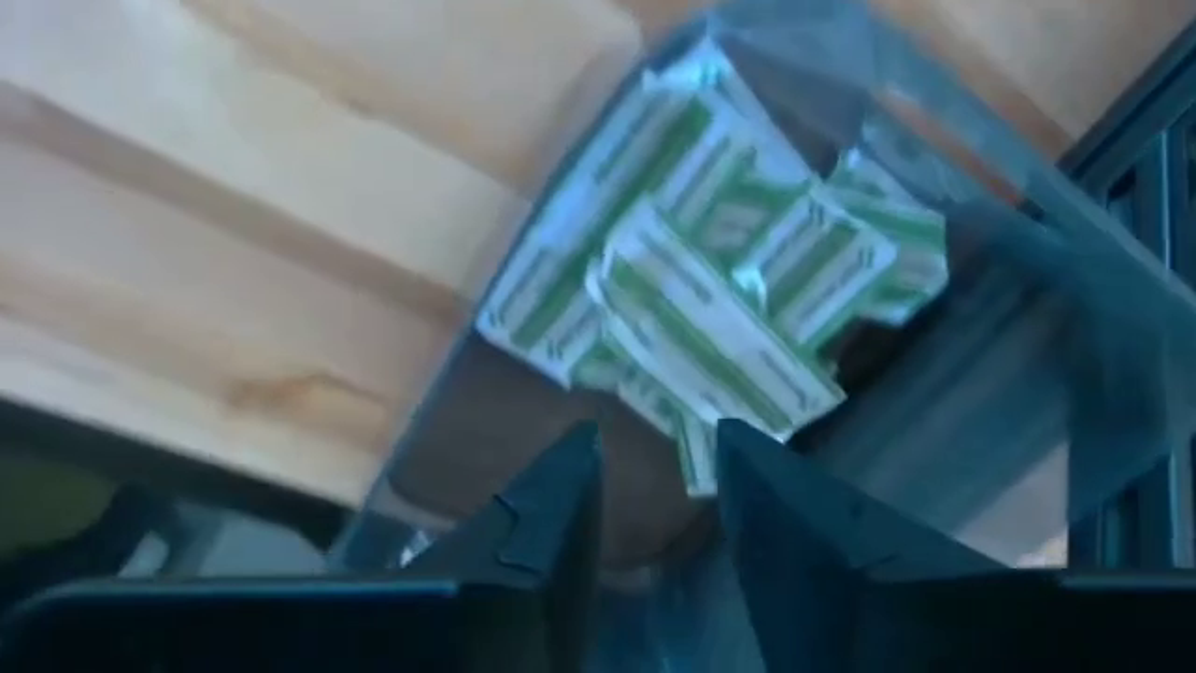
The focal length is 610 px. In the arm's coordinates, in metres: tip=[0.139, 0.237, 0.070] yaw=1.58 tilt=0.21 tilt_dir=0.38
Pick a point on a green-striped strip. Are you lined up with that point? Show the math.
Green-striped strip: at (632, 283)
Where the gripper would land: (631, 270)
Gap right in the picture ≈ 0.001 m
Gap up in the picture ≈ -0.004 m
Picture right, in the arm's axes = (cos(yaw), sin(yaw)) = (cos(1.58), sin(1.58)) = (-0.009, 1.000)
Picture up, in the arm's axes = (-sin(yaw), cos(yaw)) = (-1.000, -0.009)
Move = gap right × picture right + gap up × picture up = 0.001 × (-0.009, 1.000) + (-0.004) × (-1.000, -0.009) = (0.004, 0.001) m
New position = tip + move = (0.139, 0.237) + (0.004, 0.001) = (0.143, 0.238) m
Distance to move = √(0.004² + 0.001²) = 0.004 m
Lined up (within 0.02 m)? 0.004 < 0.02, so yes
